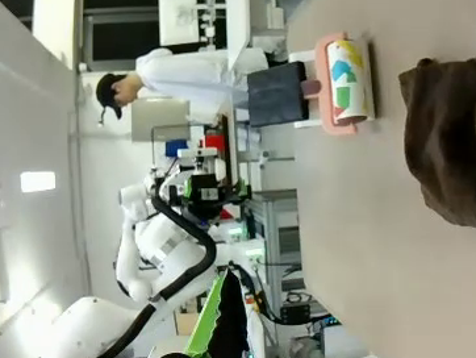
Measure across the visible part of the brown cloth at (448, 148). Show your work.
Physical size ≈ 14.9 cm
Opposite edges: (439, 63), (457, 224)
Size in pixels = √((457 - 439)² + (224 - 63)²) = 162 px
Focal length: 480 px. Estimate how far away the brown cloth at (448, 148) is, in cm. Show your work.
Distance from the camera = focal length · physical size / size in pixels = 480 · 14.9 / 162 = 44.1 cm
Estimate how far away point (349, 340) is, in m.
2.263
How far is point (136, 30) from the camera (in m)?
5.671
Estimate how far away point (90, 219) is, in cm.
517.5
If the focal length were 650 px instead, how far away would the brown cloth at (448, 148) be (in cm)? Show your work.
Distance from the camera = focal length · physical size / size in pixels = 650 · 14.9 / 162 = 59.8 cm
